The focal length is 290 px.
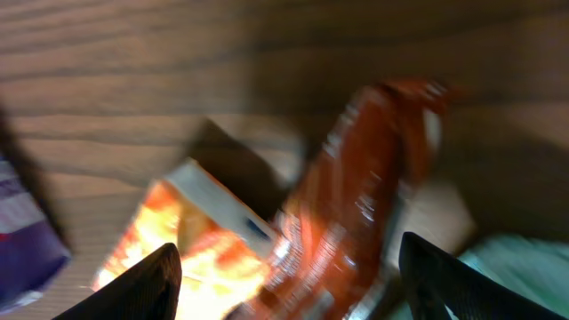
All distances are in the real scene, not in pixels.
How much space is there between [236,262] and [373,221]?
50mm

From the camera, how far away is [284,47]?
4.41 inches

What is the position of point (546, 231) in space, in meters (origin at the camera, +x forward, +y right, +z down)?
(0.110, 0.102, 0.028)

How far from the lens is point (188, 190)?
101mm

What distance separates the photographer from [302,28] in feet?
0.358

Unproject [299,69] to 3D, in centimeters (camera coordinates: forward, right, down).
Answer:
(11.3, 0.7, -3.5)

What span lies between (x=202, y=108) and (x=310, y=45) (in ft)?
0.170

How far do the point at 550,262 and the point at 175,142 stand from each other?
0.525 feet

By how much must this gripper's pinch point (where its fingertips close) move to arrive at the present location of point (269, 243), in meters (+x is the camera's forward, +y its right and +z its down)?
(0.012, -0.004, -0.004)

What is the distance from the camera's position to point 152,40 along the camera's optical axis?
121 mm

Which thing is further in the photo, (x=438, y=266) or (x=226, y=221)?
(x=226, y=221)

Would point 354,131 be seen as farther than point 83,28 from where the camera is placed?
No

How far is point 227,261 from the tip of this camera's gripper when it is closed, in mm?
21

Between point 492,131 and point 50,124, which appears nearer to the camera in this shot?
point 492,131

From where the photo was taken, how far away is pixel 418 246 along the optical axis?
0.084m

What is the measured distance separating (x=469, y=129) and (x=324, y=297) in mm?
82

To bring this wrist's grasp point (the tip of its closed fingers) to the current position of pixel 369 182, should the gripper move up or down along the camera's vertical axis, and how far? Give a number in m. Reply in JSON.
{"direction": "up", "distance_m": 0.027}

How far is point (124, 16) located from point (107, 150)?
0.200 ft

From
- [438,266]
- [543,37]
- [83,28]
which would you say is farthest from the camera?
[83,28]

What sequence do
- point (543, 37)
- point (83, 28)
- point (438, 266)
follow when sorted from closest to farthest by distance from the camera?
point (438, 266), point (543, 37), point (83, 28)

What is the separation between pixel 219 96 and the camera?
0.397 ft

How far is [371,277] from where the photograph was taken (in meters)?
0.103

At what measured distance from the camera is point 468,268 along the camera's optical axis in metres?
0.069

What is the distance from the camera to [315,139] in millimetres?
118

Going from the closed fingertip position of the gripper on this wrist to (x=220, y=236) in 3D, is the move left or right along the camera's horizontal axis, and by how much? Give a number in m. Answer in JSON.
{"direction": "left", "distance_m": 0.021}

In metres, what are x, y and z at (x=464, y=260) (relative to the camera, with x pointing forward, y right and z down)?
(0.118, 0.076, 0.042)

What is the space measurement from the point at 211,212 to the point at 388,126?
0.067 meters
